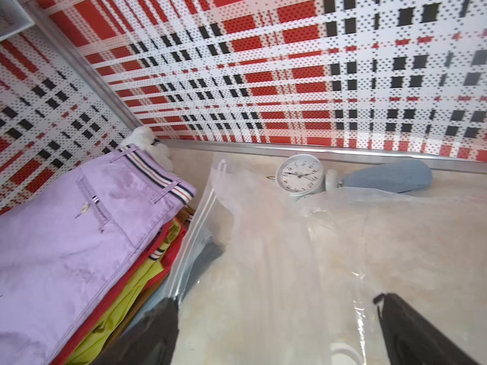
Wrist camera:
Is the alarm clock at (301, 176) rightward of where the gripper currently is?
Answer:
yes
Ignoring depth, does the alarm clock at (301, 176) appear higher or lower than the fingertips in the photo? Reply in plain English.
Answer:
The alarm clock at (301, 176) is higher in the photo.
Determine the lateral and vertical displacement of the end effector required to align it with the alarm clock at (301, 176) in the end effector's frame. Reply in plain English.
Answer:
Move the gripper 53mm right and 100mm down.
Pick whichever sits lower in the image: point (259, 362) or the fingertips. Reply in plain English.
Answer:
In the image, point (259, 362) appears lower than the fingertips.
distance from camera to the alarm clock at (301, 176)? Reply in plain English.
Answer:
Maybe 474mm.
